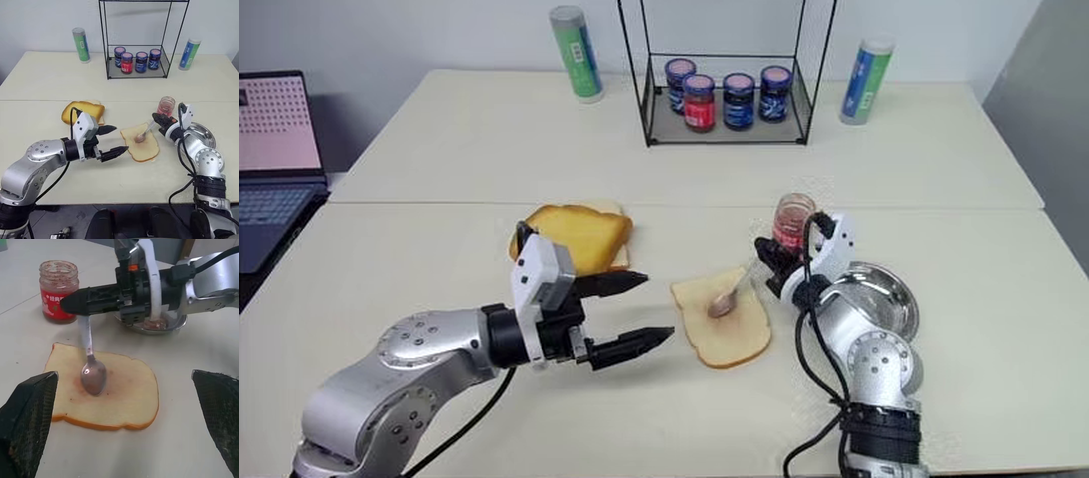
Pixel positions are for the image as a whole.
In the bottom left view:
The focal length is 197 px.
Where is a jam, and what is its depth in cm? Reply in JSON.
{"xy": [58, 291], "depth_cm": 27.1}
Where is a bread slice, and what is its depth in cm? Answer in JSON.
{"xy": [115, 390], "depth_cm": 21.3}
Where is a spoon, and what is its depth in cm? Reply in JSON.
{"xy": [91, 365], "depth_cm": 21.4}
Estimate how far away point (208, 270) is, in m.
0.198
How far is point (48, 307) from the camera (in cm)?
29.1
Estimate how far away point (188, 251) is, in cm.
88.1
